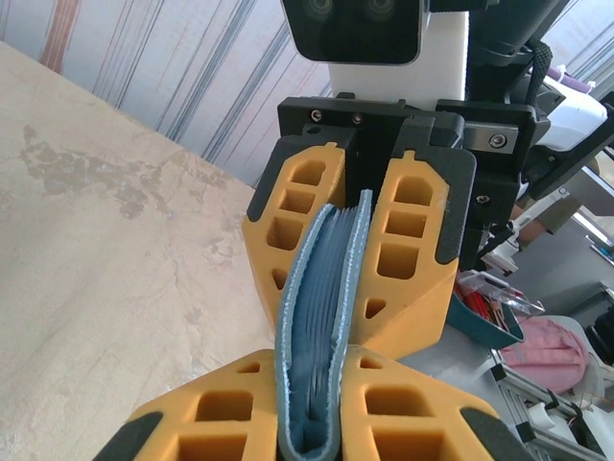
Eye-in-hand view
Compute the depth of the card holder at pixel (323,287) in camera coordinates. Tell me briefly.
Around 8.5 centimeters.
Compute the depth of the spot at pixel (456,186) in camera coordinates. Tell me briefly.
Around 11.1 centimeters.
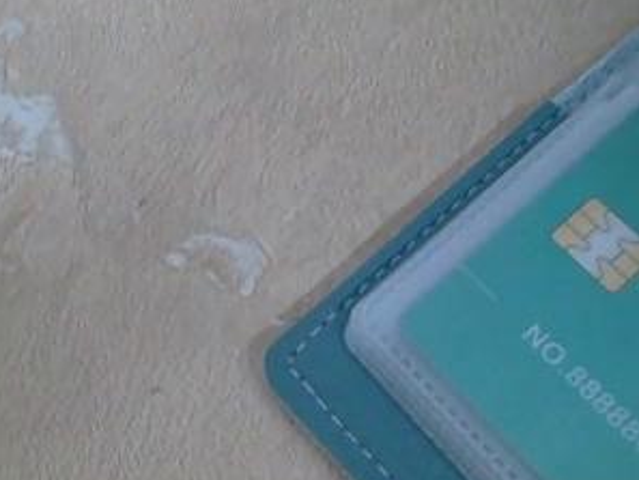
Compute the depth of the spot at pixel (347,418) in camera coordinates. Tell me briefly.
Around 11.4 centimeters.
Compute the depth of the spot at pixel (192,97) in camera coordinates. Tell me briefly.
Around 13.7 centimeters.
